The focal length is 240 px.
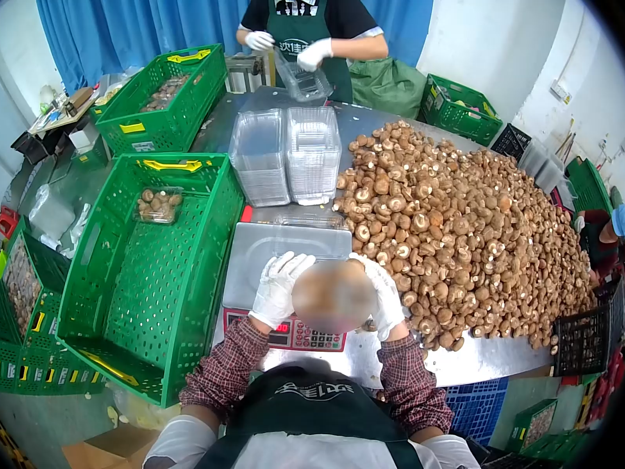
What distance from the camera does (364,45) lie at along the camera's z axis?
610mm

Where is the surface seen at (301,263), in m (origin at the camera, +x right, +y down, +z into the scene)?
(-0.021, 0.055, 0.451)

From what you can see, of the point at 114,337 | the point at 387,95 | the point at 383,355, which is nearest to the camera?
the point at 383,355

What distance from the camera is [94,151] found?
4.420ft

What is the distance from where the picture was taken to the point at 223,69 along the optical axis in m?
0.92

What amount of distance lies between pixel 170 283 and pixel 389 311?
57.1 centimetres

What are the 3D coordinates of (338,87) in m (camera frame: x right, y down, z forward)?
(0.125, -0.620, 0.881)

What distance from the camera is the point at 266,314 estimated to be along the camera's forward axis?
0.40 metres

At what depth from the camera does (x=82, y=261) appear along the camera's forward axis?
40.7 cm

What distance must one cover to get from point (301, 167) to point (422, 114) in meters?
1.45

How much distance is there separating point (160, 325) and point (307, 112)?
2.351 feet

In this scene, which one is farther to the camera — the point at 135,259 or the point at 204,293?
the point at 135,259

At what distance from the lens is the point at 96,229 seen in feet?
1.51

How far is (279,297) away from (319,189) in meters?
0.34

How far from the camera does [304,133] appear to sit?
2.006 feet

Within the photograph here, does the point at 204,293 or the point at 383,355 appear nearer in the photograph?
the point at 383,355

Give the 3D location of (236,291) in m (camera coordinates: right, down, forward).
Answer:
(-0.167, 0.128, 0.510)

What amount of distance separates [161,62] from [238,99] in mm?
521

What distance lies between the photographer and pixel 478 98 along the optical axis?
1.43m

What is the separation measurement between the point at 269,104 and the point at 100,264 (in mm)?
788

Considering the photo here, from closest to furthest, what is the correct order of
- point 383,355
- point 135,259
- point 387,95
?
point 383,355 < point 135,259 < point 387,95

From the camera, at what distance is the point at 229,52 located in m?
1.29
